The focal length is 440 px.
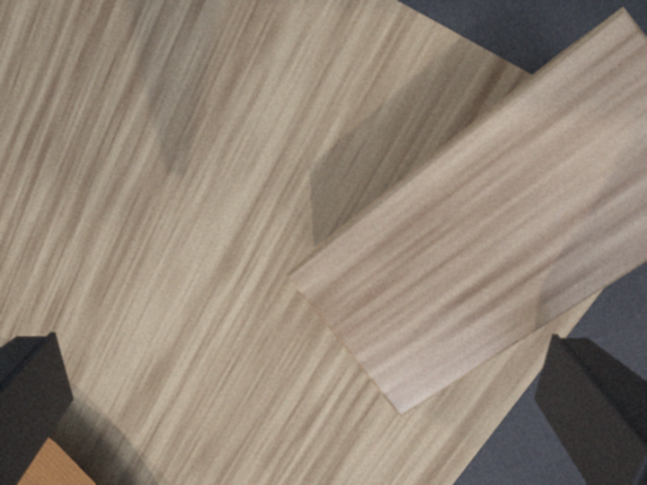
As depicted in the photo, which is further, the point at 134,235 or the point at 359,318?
the point at 134,235

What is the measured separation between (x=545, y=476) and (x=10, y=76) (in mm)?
223

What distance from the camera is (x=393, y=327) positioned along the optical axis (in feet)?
0.345

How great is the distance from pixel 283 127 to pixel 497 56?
6.5 centimetres

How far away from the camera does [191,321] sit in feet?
0.511

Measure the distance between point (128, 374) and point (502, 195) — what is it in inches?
5.60

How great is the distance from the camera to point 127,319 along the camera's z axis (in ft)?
0.525

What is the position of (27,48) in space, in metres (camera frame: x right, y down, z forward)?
(-0.100, -0.065, 0.150)

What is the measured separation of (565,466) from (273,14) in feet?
0.553

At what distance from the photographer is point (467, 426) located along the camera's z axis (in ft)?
0.474

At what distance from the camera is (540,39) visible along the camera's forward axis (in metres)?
0.124

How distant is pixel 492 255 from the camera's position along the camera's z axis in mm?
98

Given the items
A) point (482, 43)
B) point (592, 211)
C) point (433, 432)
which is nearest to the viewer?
point (592, 211)

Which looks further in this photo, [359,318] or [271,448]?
[271,448]

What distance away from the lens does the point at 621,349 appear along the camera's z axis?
13.4cm

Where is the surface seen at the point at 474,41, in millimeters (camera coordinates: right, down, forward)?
(43, -57, 127)

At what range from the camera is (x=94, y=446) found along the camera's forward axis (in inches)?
6.77
